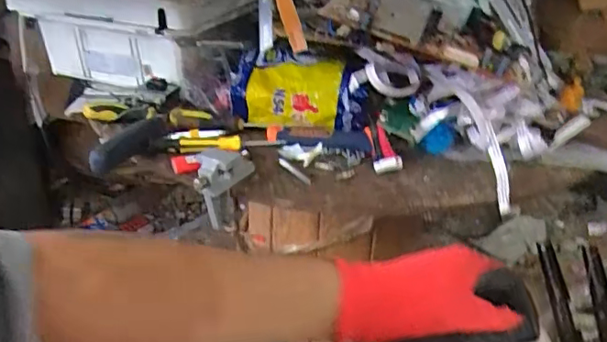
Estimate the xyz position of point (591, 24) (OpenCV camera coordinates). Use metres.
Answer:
(0.707, -0.360, 1.384)

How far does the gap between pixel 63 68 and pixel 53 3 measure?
0.097 m

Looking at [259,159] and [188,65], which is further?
[188,65]

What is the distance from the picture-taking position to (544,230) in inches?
53.62

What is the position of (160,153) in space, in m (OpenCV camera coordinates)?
(-0.150, -0.018, 0.588)

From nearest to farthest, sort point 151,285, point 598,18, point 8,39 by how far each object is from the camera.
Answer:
point 151,285
point 8,39
point 598,18

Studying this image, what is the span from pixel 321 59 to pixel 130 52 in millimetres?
249

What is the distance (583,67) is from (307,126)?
1.633ft

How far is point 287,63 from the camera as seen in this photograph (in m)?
0.637

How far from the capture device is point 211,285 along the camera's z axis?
0.353m

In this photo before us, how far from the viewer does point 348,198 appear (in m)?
0.534

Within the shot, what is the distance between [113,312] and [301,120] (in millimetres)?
337

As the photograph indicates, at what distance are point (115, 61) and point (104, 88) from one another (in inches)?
1.55

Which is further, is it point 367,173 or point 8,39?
point 8,39

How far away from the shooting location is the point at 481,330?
0.386m

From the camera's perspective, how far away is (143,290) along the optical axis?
347mm

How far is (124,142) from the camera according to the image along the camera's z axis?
602mm

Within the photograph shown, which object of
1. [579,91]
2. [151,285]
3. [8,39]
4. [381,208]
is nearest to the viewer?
[151,285]

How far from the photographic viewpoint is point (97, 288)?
345 mm

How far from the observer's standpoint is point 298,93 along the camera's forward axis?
2.026 ft

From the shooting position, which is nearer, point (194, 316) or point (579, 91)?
point (194, 316)

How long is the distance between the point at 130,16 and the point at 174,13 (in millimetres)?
53

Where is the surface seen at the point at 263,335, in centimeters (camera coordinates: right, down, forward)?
(-2.7, 10.9, 37.3)
